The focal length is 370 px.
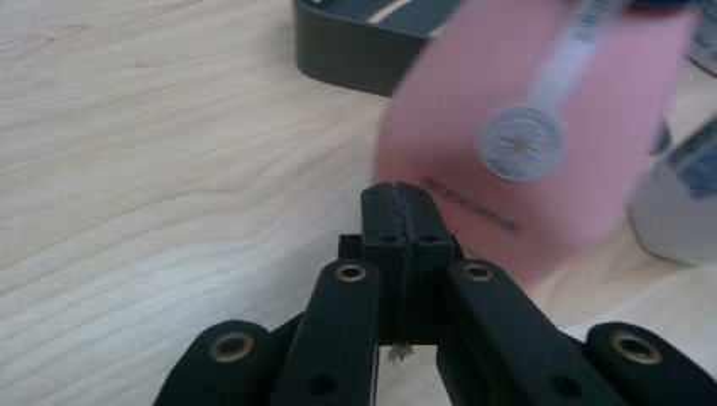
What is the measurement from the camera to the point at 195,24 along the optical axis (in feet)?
0.77

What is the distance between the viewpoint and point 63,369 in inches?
4.99

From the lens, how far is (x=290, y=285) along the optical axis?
0.15m

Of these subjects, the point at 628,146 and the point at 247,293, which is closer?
the point at 628,146

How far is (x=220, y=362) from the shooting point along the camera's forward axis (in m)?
0.05

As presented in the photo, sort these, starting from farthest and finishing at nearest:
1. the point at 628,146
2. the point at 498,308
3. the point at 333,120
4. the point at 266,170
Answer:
the point at 333,120 → the point at 266,170 → the point at 628,146 → the point at 498,308

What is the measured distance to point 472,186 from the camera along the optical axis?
0.377ft

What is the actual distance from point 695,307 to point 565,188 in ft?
0.36

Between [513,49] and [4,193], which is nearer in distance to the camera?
[513,49]

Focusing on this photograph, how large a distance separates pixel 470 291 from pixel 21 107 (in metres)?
0.24

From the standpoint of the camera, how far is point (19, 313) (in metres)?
0.14

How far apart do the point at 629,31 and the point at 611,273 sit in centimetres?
10.3

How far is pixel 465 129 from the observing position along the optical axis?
0.11 meters

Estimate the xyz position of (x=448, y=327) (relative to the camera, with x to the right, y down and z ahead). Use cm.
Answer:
(1.9, 2.6, 7.6)

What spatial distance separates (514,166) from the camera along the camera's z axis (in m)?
0.11

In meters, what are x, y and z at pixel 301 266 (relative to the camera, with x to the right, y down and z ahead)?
(-0.024, 0.026, 0.153)

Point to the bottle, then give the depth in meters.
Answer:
(541, 127), 0.104 meters

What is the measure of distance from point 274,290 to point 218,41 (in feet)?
0.55
